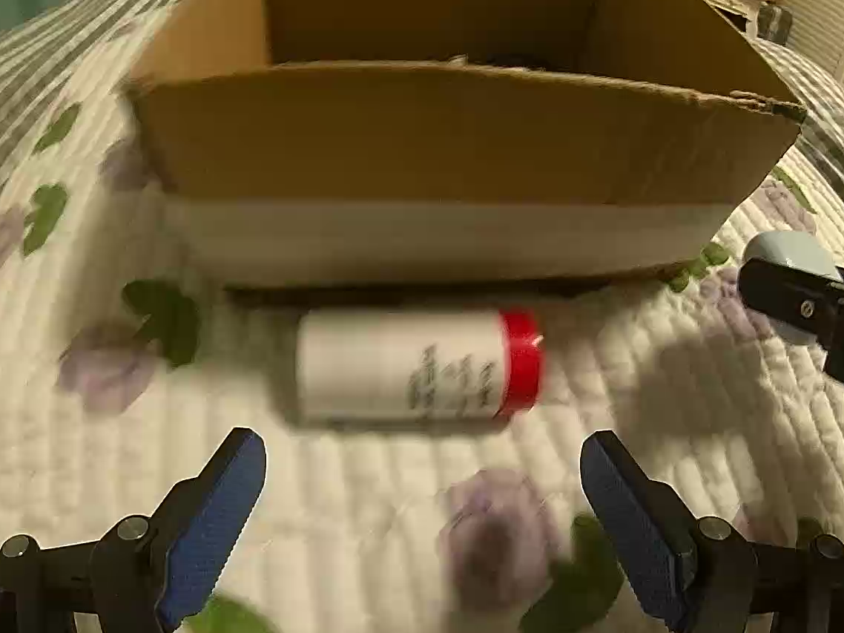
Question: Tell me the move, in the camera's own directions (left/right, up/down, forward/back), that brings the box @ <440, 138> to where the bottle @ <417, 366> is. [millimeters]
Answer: left 6 mm, down 59 mm and forward 27 mm

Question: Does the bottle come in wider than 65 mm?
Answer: nope

